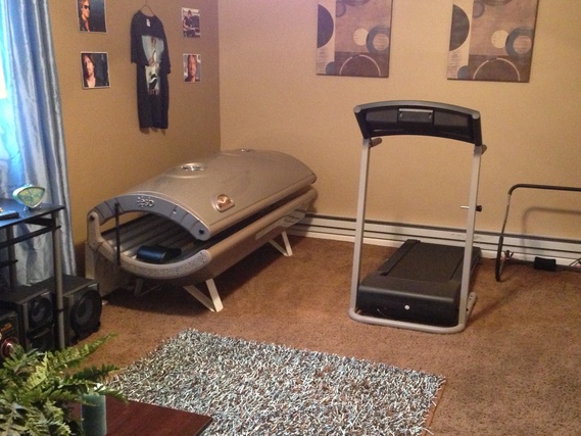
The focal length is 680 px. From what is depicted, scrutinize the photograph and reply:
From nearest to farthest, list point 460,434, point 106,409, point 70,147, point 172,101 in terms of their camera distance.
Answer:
point 106,409, point 460,434, point 70,147, point 172,101

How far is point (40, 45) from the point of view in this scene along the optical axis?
132 inches

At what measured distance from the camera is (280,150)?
5410mm

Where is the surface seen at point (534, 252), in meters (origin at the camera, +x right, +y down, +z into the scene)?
(1.78, 0.25, 4.88)

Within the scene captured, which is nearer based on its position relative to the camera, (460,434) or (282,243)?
(460,434)

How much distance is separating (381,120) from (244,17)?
2157mm

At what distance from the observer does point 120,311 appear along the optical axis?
387 centimetres

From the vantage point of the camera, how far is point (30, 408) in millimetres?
1507

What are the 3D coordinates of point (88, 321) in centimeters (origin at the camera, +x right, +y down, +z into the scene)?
(-104, 53, 353)

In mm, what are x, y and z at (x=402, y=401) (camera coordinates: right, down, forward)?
(481, 787, 2876)

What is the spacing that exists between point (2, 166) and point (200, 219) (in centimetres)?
98

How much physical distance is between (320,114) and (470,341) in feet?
7.73

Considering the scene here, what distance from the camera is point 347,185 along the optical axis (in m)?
5.29

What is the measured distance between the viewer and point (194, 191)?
374 centimetres

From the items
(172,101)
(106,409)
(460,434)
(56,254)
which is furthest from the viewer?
(172,101)

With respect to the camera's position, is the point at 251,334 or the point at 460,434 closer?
the point at 460,434

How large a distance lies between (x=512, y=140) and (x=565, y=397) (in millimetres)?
2317

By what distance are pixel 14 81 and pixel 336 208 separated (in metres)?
2.74

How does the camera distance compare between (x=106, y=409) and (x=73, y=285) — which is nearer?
(x=106, y=409)

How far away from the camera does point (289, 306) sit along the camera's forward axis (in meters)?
3.97

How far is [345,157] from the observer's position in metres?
5.24

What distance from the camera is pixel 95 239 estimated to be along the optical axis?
3756 mm

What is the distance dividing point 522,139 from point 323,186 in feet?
5.07
